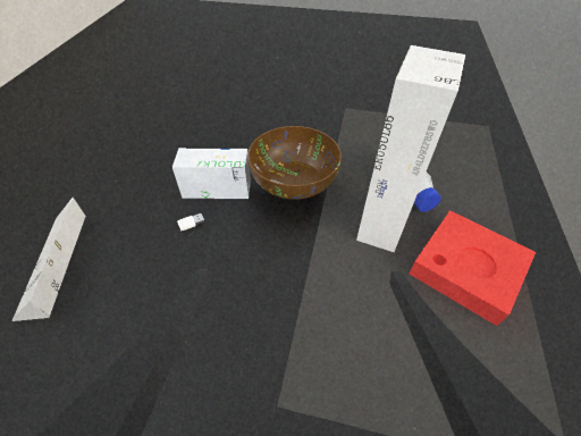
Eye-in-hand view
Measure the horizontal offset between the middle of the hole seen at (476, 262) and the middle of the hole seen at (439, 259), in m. 0.04m
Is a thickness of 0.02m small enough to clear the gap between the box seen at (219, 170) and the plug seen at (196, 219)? yes
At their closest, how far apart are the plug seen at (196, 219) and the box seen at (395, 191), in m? 0.19m
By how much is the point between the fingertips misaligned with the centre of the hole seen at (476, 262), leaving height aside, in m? 0.23m
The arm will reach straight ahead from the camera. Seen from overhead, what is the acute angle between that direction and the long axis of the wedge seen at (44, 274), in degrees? 7 deg
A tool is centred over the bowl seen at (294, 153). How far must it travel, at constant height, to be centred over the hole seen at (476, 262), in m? 0.24m
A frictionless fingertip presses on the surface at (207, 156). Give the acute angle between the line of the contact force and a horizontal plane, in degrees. 90 deg
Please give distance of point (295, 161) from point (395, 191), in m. 0.20m
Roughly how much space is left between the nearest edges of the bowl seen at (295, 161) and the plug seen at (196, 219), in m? 0.08m
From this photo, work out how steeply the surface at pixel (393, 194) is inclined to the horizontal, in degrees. 90 deg
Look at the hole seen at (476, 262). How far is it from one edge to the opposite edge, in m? 0.04m
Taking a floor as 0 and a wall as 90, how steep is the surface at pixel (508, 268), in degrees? 0 deg
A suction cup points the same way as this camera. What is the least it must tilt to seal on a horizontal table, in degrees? 41 deg
